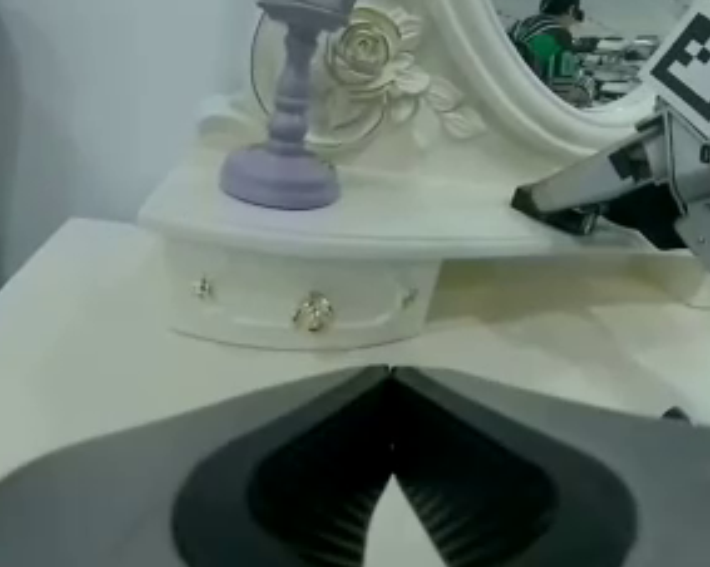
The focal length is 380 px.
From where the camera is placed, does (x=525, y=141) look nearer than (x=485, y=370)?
No

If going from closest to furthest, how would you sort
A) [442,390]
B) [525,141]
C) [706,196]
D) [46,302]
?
[442,390] < [706,196] < [46,302] < [525,141]

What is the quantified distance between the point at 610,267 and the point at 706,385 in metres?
0.21

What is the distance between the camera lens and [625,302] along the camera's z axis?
0.38 m

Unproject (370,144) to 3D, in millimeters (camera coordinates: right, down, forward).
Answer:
(12, -115, 300)

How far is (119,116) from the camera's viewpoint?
1.046 ft

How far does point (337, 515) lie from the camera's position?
0.308ft

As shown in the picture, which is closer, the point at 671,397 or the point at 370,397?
the point at 370,397

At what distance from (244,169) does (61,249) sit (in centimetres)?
19.7

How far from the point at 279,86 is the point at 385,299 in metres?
0.14

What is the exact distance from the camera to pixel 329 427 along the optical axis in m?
0.09

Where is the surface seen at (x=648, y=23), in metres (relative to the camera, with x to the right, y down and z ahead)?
(2.653, -2.165, 2.275)

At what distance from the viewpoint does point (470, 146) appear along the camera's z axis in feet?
1.06

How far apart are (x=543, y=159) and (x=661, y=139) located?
0.17 m

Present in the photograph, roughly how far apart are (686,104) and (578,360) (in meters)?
0.21

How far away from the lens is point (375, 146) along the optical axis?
303mm

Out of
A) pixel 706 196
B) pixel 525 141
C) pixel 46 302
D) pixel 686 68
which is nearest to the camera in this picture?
pixel 686 68

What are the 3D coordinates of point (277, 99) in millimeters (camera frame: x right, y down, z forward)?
(-47, -105, 200)

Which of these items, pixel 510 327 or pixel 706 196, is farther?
pixel 510 327

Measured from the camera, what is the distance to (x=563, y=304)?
0.35 meters

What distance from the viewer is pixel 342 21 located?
173mm

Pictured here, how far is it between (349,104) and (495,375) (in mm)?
228

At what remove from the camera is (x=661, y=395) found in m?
0.25
